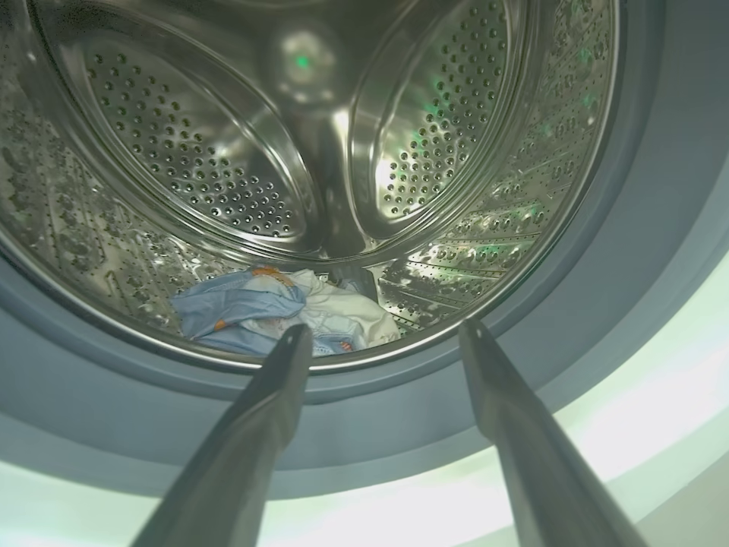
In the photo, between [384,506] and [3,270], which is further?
[384,506]

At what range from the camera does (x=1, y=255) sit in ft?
0.560

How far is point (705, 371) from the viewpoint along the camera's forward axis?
0.177 meters

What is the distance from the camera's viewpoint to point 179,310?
0.349 m

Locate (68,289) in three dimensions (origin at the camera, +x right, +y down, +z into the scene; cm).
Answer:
(-15.7, 0.9, 20.5)

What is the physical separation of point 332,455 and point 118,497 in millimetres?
103

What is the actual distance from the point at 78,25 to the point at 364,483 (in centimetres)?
40.2

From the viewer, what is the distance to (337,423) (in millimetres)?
216

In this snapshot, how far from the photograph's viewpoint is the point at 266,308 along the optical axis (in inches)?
13.49

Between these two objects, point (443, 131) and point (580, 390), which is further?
point (443, 131)

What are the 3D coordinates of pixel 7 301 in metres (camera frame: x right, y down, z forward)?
(-0.156, 0.012, 0.167)

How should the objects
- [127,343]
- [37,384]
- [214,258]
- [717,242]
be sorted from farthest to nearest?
1. [214,258]
2. [127,343]
3. [37,384]
4. [717,242]

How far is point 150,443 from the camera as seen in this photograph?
0.181m

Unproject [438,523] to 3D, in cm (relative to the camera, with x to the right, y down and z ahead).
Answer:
(4.9, 16.6, 24.3)

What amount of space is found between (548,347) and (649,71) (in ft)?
0.411

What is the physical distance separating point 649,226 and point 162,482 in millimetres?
241

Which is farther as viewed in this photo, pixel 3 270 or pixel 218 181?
pixel 218 181

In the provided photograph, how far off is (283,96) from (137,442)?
0.333 metres

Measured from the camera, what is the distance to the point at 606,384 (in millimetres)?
183

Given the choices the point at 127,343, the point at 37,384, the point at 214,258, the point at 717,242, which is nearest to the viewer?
the point at 717,242

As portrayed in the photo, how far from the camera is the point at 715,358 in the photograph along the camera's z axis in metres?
0.173

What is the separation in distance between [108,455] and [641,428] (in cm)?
27.3

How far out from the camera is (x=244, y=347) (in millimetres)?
309
